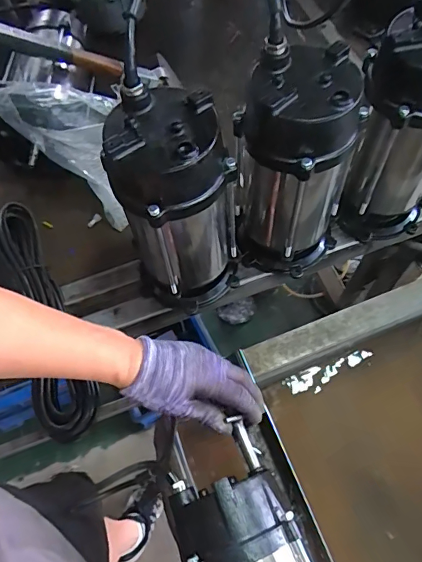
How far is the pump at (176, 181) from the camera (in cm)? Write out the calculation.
Edges: (144, 88), (215, 295)
Actual span ≈ 26.4 cm
Span in pixels = sqrt((215 - 144)^2 + (295 - 88)^2) = 219 px
Focal length ≈ 440 px
Distance = focal length * actual span / span in pixels = 440 * 26.4 / 219 = 53.0 cm
